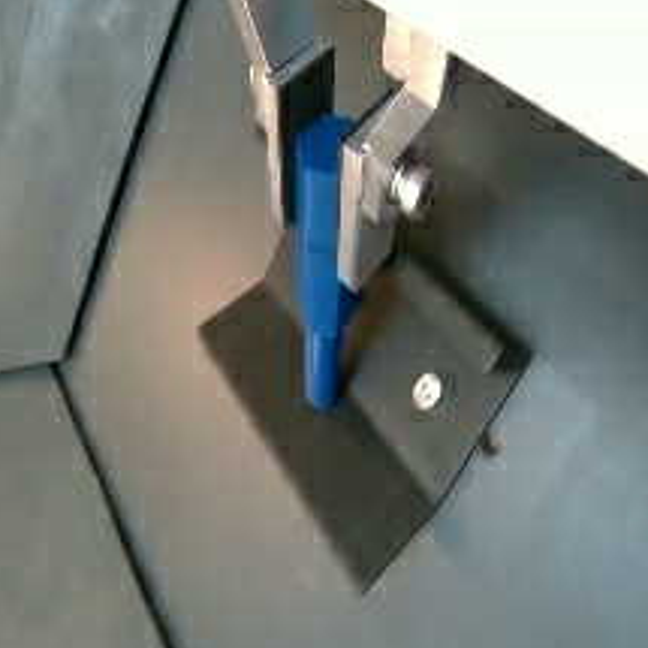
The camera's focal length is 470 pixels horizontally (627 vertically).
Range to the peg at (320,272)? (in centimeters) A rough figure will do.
15 centimeters
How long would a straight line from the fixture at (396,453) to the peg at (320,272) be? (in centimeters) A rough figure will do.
8 centimeters
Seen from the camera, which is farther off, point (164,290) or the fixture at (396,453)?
point (164,290)
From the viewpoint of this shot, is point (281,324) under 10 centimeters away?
no
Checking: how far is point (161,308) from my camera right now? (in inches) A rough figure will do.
12 inches
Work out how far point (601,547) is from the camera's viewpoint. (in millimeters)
163 millimeters
